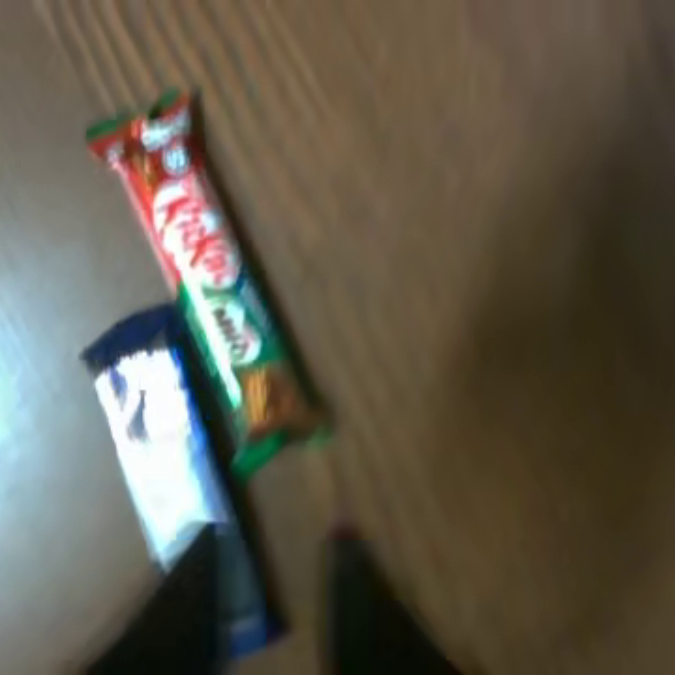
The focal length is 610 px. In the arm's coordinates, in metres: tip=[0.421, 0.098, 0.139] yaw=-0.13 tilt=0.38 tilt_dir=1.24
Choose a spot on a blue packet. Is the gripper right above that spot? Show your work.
Blue packet: at (158, 441)
Spot straight below the gripper: (240, 399)
Offset right in the image: about -0.031 m
Offset up in the image: about -0.017 m
Image right, in the arm's axes = (cos(yaw), sin(yaw)) = (cos(-0.13), sin(-0.13)) = (0.992, -0.130)
Image up, in the arm's axes = (-sin(yaw), cos(yaw)) = (0.130, 0.992)
Move = offset right * image right + offset up * image up = -0.031 * (0.992, -0.130) + (-0.017) * (0.130, 0.992) = (-0.033, -0.013) m
Target = tip + move = (0.421, 0.098) + (-0.033, -0.013) = (0.388, 0.085) m
Distance to move = sqrt((-0.033)^2 + (-0.013)^2) = 0.035 m
Lined up (within 0.02 m)? 0.035 >= 0.02, so no
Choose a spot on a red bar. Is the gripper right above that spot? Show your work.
Red bar: at (212, 282)
Spot straight below the gripper: (240, 399)
Offset right in the image: about -0.011 m
Offset up in the image: about 0.043 m
Image right, in the arm's axes = (cos(yaw), sin(yaw)) = (cos(-0.13), sin(-0.13)) = (0.992, -0.130)
Image up, in the arm's axes = (-sin(yaw), cos(yaw)) = (0.130, 0.992)
Move = offset right * image right + offset up * image up = -0.011 * (0.992, -0.130) + 0.043 * (0.130, 0.992) = (-0.005, 0.044) m
Target = tip + move = (0.421, 0.098) + (-0.005, 0.044) = (0.416, 0.142) m
Distance to move = sqrt((-0.005)^2 + 0.044^2) = 0.044 m
Lined up (within 0.02 m)? 0.044 >= 0.02, so no
